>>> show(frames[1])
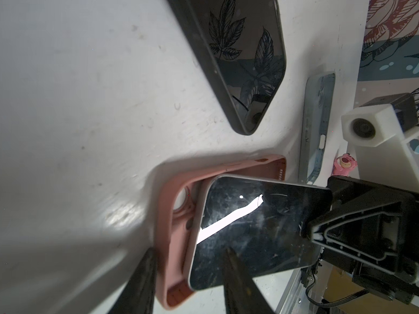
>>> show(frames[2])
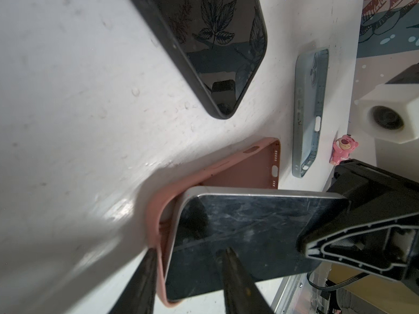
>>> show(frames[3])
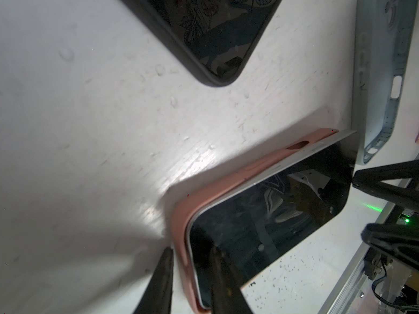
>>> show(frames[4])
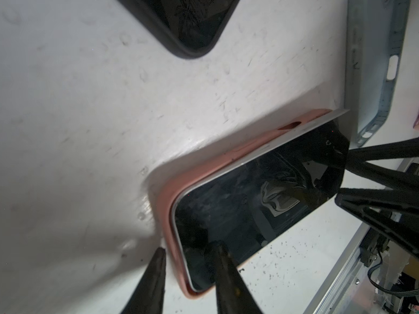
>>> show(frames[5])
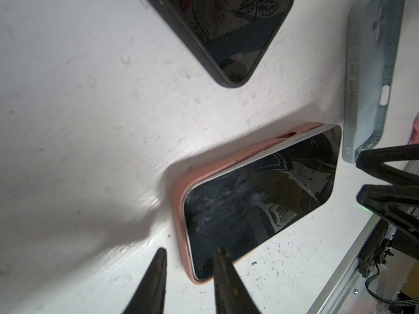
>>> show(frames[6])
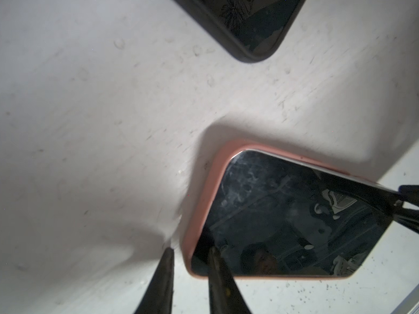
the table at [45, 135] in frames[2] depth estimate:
6 centimeters
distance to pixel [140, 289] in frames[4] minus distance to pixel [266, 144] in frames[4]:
-4 centimeters
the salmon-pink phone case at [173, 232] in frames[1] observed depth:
10 centimeters
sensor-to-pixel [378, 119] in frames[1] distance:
17 centimeters
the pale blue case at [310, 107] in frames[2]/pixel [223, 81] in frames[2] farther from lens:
the pale blue case at [310, 107] in frames[2]
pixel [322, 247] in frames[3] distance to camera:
22 centimeters
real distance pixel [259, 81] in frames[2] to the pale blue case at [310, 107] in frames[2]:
15 centimeters
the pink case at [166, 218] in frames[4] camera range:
8 centimeters
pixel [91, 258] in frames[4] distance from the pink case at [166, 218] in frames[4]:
4 centimeters
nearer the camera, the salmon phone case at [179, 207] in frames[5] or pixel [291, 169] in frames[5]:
the salmon phone case at [179, 207] in frames[5]
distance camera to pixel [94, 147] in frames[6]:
7 centimeters
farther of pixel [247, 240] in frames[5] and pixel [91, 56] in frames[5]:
pixel [247, 240] in frames[5]
